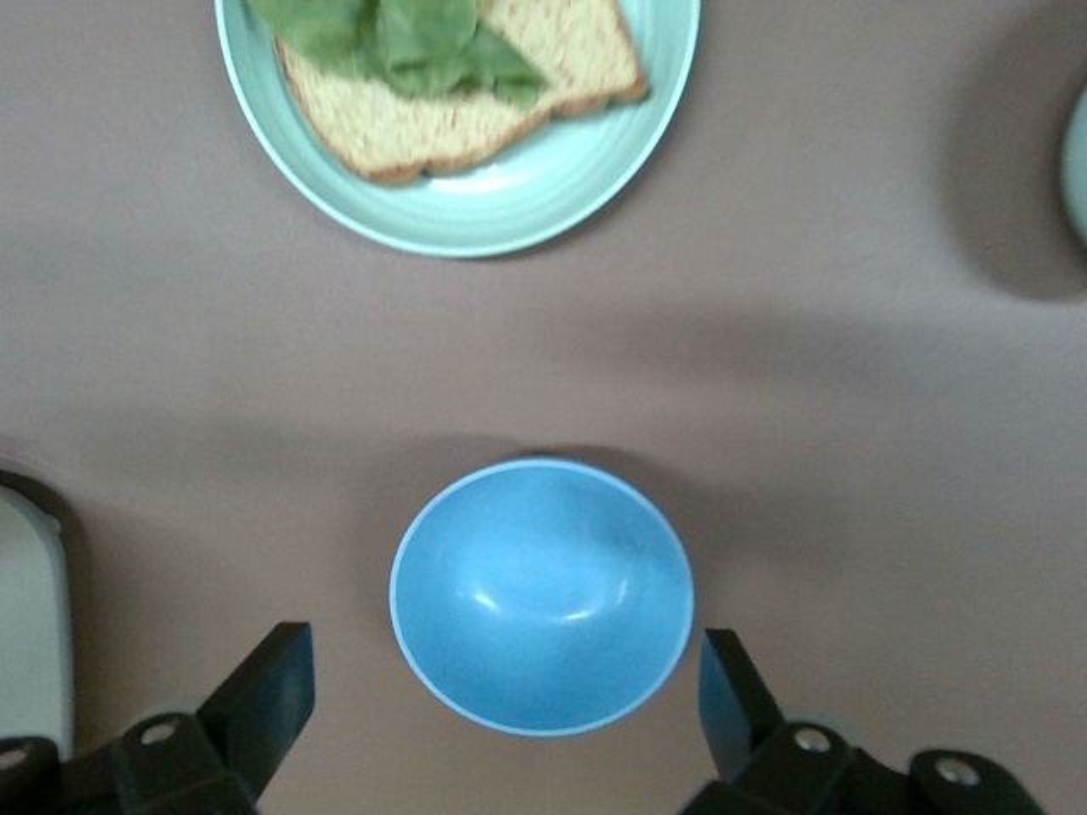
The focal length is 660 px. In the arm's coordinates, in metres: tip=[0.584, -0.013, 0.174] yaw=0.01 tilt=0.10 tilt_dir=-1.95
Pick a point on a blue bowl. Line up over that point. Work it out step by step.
Blue bowl: at (540, 586)
Where the gripper would land: (539, 487)
Offset right in the picture ≈ -0.002 m
Offset up in the picture ≈ -0.058 m
Picture right, in the arm's axes = (cos(yaw), sin(yaw)) = (cos(0.01), sin(0.01)) = (1.000, 0.010)
Picture up, in the arm's axes = (-sin(yaw), cos(yaw)) = (-0.010, 1.000)
Move = offset right · picture right + offset up · picture up = -0.002 · (1.000, 0.010) + (-0.058) · (-0.010, 1.000) = (-0.001, -0.058) m
Target = tip + move = (0.584, -0.013) + (-0.001, -0.058) = (0.583, -0.071) m
Distance to move = √((-0.001)² + (-0.058)²) = 0.058 m
Already lined up (within 0.02 m)? 0.058 ≥ 0.02, so no
